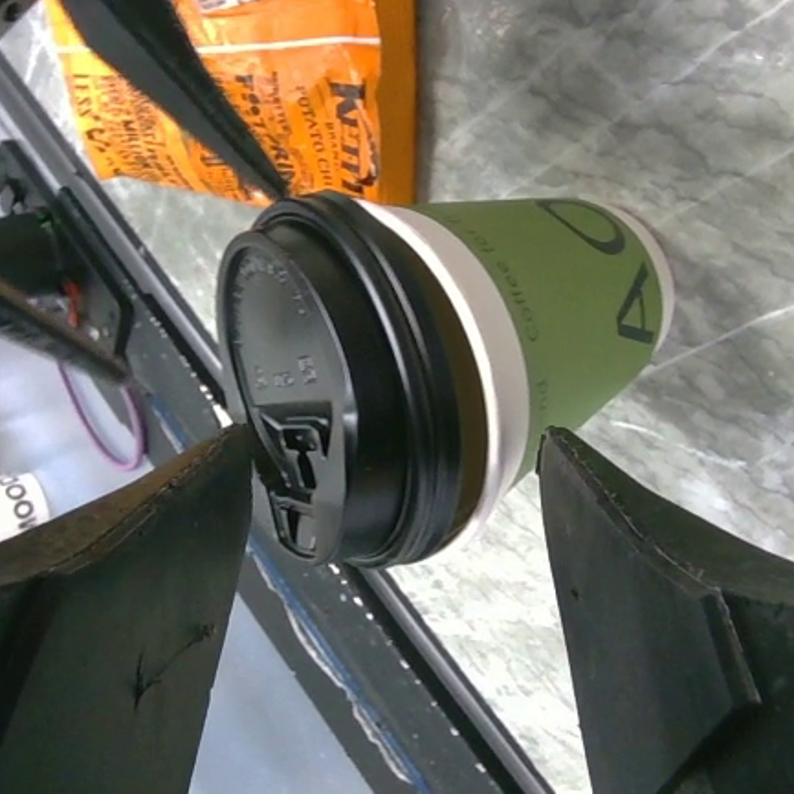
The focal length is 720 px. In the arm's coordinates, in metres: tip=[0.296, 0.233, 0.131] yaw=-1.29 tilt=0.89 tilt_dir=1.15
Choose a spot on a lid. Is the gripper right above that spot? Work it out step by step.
Lid: at (341, 385)
Going straight down, the gripper lands at: (396, 439)
Error right in the image ≈ 0.001 m
Error up in the image ≈ 0.016 m
Image right, in the arm's axes = (cos(yaw), sin(yaw)) = (cos(-1.29), sin(-1.29)) = (0.277, -0.961)
Image up, in the arm's axes = (-sin(yaw), cos(yaw)) = (0.961, 0.277)
Move = error right · image right + error up · image up = 0.001 · (0.277, -0.961) + 0.016 · (0.961, 0.277) = (0.016, 0.003) m
Target = tip + move = (0.296, 0.233) + (0.016, 0.003) = (0.312, 0.236) m
Length of the move = √(0.016² + 0.003²) = 0.016 m
Lined up (within 0.02 m)? 0.016 < 0.02, so yes
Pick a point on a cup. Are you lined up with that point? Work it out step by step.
Cup: at (411, 345)
Going straight down, the gripper lands at: (396, 439)
Error right in the image ≈ 0.008 m
Error up in the image ≈ 0.023 m
Image right, in the arm's axes = (cos(yaw), sin(yaw)) = (cos(-1.29), sin(-1.29)) = (0.277, -0.961)
Image up, in the arm's axes = (-sin(yaw), cos(yaw)) = (0.961, 0.277)
Move = error right · image right + error up · image up = 0.008 · (0.277, -0.961) + 0.023 · (0.961, 0.277) = (0.024, -0.001) m
Target = tip + move = (0.296, 0.233) + (0.024, -0.001) = (0.320, 0.232) m
Length of the move = √(0.024² + (-0.001)²) = 0.024 m
Lined up (within 0.02 m)? 0.024 ≥ 0.02, so no
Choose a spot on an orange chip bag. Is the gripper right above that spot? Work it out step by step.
Orange chip bag: at (312, 65)
Going straight down, the gripper lands at: (396, 439)
Error right in the image ≈ -0.138 m
Error up in the image ≈ 0.077 m
Image right, in the arm's axes = (cos(yaw), sin(yaw)) = (cos(-1.29), sin(-1.29)) = (0.277, -0.961)
Image up, in the arm's axes = (-sin(yaw), cos(yaw)) = (0.961, 0.277)
Move = error right · image right + error up · image up = -0.138 · (0.277, -0.961) + 0.077 · (0.961, 0.277) = (0.036, 0.154) m
Target = tip + move = (0.296, 0.233) + (0.036, 0.154) = (0.332, 0.387) m
Length of the move = √(0.036² + 0.154²) = 0.158 m
Lined up (within 0.02 m)? 0.158 ≥ 0.02, so no
